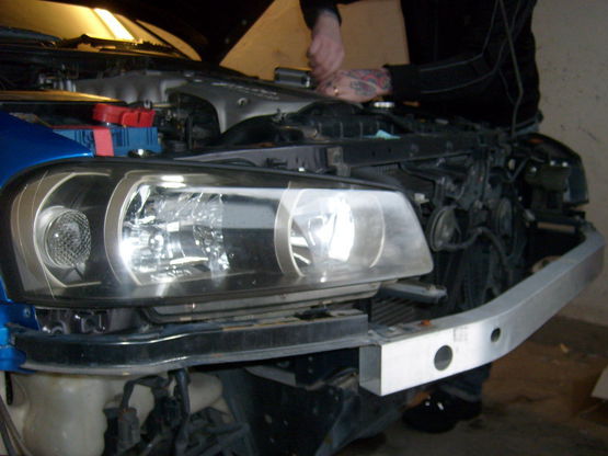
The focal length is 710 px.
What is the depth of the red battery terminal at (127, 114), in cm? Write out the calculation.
Endpoints: (92, 112), (155, 119)
Real span ≈ 11.2 cm
Apparent span = √((155 - 92)² + (119 - 112)²) = 63 px
Distance = focal length × real span / apparent span = 710 × 11.2 / 63 = 126.2 cm
